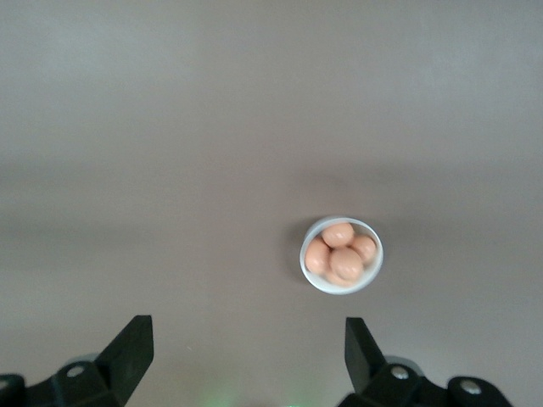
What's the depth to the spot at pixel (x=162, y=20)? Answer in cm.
40.4cm
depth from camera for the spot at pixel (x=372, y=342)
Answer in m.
0.123m
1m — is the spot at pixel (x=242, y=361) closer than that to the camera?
yes
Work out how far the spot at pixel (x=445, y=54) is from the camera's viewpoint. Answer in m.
0.432m
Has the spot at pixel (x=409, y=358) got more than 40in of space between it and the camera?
no
